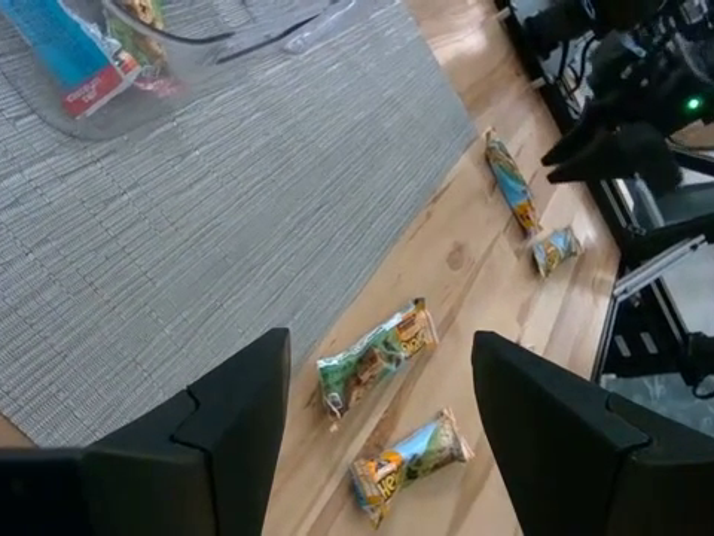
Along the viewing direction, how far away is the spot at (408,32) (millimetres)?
Looks like 489 mm.
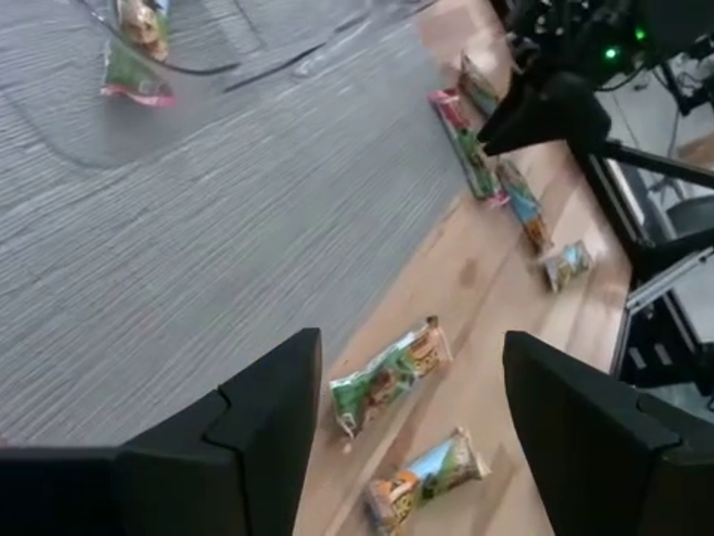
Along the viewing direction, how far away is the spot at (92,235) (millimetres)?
Looks like 241 mm.
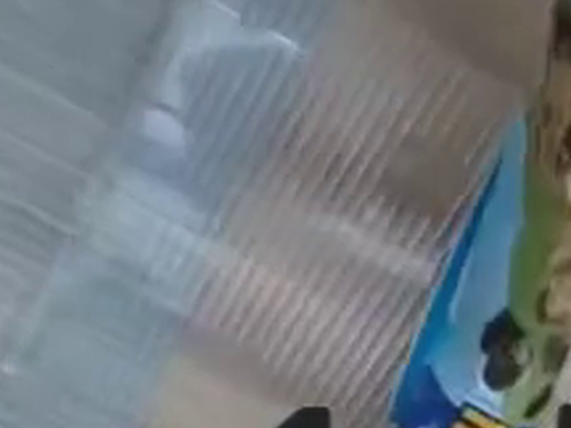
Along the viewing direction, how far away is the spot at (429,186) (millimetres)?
Looks like 183 mm.
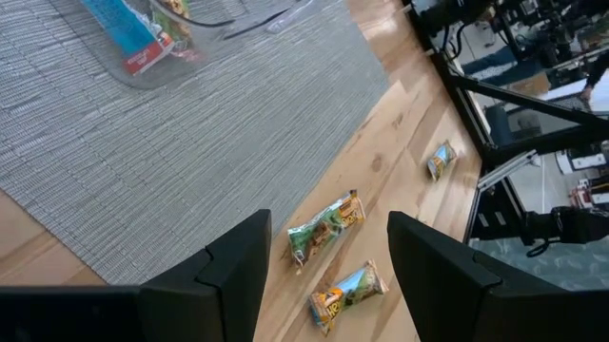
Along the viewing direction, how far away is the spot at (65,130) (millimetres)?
Looks like 203 mm.
